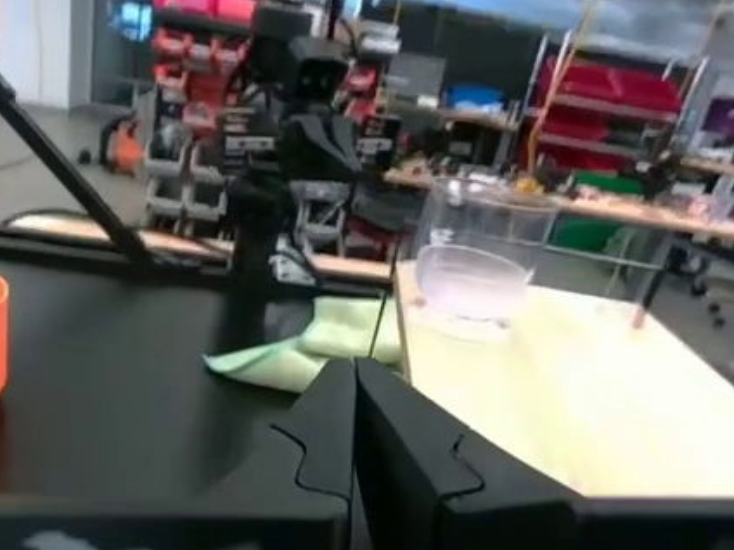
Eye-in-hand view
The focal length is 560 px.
- farther object (the spot at pixel column 426, row 116 | the spot at pixel column 175, row 89): spot at pixel column 426, row 116
- farther from viewpoint the spot at pixel column 208, row 369 vs the spot at pixel column 16, row 244: spot at pixel column 16, row 244
- sensor-to-spot at pixel column 217, row 454 distance (millimetres): 404
- more distant of the spot at pixel column 663, row 353 / the spot at pixel column 572, row 159: spot at pixel column 572, row 159
